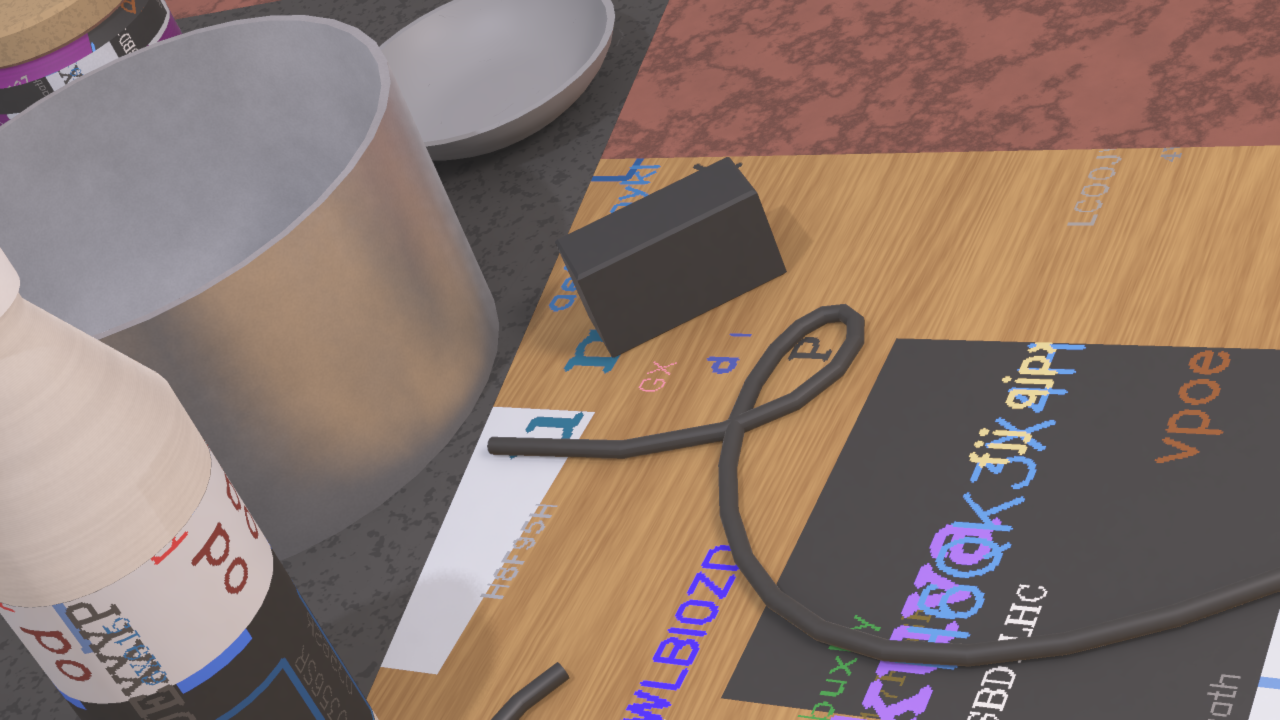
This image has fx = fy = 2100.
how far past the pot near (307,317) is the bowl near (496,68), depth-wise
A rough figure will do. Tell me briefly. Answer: 216 mm behind.
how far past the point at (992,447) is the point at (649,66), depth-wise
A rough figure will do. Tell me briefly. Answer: 1788 mm behind.
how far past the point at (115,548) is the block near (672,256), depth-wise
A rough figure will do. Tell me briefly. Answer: 179 mm behind.
